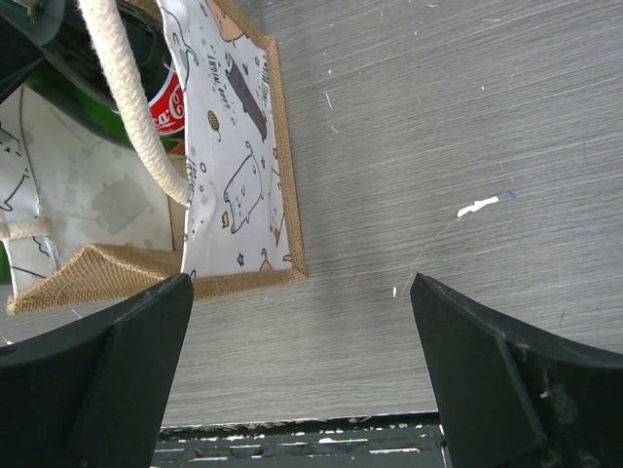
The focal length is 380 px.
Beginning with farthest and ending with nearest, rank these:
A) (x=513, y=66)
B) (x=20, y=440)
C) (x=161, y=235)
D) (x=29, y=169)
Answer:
(x=161, y=235)
(x=513, y=66)
(x=29, y=169)
(x=20, y=440)

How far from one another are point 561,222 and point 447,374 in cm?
22.7

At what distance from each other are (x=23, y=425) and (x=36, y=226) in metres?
0.219

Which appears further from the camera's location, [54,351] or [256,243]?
[256,243]

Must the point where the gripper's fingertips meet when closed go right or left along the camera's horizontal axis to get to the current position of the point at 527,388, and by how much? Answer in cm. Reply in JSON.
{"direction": "right", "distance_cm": 4.5}

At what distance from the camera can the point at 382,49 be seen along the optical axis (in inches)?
12.64

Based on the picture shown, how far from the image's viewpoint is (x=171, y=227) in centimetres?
36.8

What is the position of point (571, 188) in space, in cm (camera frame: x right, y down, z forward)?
(19.5, -3.6, 27.8)

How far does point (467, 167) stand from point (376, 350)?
16.4 cm

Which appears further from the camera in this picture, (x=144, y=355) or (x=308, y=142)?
(x=308, y=142)

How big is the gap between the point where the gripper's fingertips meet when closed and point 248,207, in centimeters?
11.3

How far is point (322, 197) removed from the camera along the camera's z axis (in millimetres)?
332

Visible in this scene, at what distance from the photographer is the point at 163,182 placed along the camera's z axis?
0.563 feet

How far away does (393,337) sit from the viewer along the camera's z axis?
31.0cm

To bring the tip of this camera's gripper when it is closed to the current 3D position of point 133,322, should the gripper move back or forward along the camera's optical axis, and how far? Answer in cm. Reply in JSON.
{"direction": "back", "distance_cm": 4.9}

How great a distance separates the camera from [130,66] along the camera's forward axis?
12.9cm

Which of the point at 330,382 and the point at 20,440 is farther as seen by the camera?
the point at 330,382

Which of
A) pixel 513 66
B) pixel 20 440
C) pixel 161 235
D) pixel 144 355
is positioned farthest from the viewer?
pixel 161 235

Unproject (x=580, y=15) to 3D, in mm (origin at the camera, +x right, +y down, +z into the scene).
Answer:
(203, -165, 280)

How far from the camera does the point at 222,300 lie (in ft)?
1.163

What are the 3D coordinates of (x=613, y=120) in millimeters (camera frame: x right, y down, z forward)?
(221, -85, 272)

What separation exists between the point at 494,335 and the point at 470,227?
0.753 ft

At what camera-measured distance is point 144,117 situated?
142mm

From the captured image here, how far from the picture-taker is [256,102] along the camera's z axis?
0.949 ft

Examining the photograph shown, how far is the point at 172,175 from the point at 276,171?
0.143 metres

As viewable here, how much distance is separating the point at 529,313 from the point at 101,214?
1.089 feet

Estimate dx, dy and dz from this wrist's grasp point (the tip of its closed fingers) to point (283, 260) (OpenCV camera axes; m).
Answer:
(-0.016, 0.000, 0.157)
